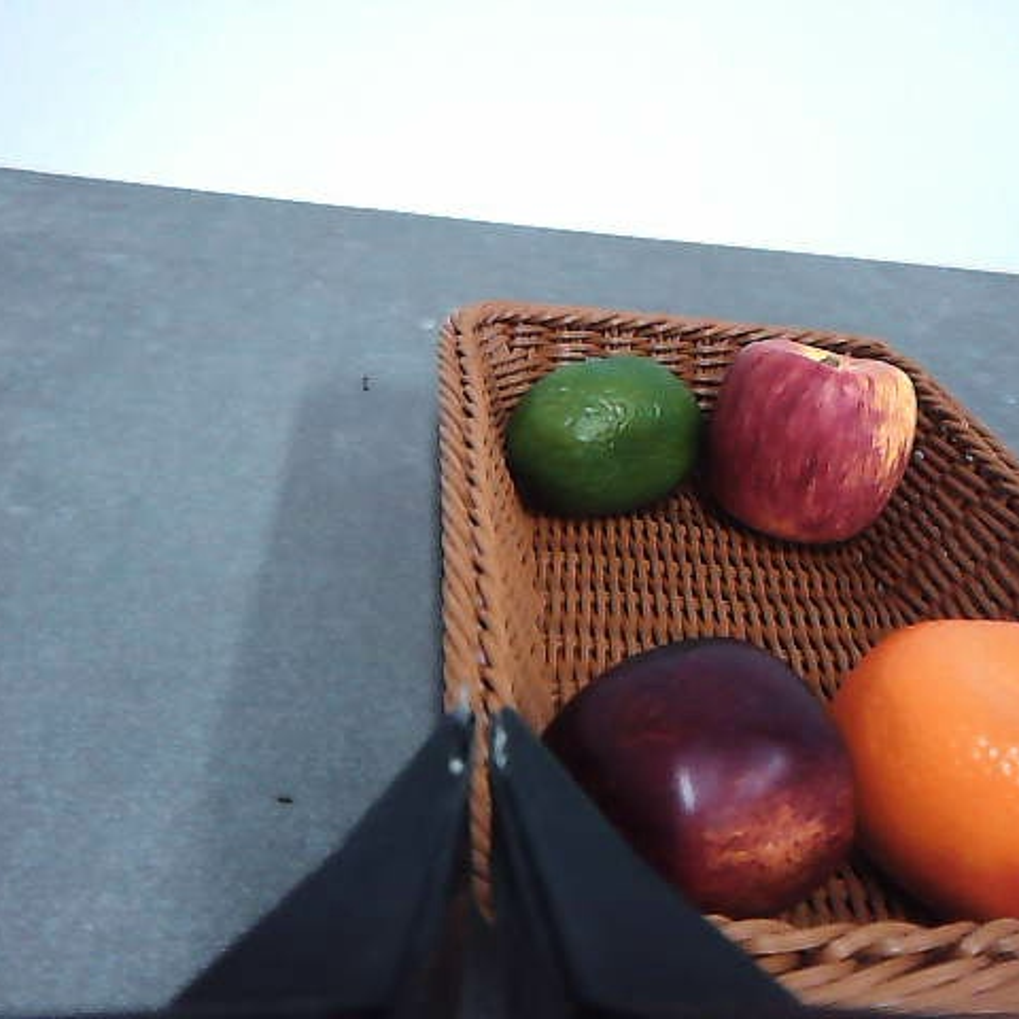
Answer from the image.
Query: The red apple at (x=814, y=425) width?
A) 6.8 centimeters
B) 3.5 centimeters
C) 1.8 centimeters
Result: A
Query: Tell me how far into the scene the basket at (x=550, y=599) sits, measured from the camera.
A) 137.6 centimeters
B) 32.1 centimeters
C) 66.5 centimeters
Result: B
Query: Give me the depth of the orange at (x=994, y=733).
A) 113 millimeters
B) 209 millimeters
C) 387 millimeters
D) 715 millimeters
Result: B
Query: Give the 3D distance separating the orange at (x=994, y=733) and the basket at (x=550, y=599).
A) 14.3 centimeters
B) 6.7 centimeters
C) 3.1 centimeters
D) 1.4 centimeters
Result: A
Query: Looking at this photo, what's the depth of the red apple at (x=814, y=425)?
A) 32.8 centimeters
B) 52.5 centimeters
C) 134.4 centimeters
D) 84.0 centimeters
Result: A
